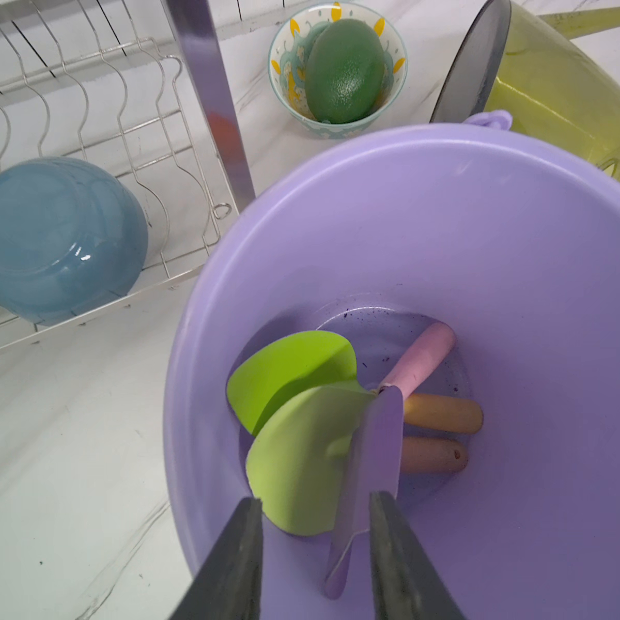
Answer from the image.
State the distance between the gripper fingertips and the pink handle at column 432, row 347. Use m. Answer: 0.174 m
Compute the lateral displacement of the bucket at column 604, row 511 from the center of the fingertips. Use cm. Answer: right 13.0 cm
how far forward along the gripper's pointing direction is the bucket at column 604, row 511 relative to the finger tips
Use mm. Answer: 36 mm
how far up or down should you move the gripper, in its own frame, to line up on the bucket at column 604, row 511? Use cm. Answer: down 5.3 cm
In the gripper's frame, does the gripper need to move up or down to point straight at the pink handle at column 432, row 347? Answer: down
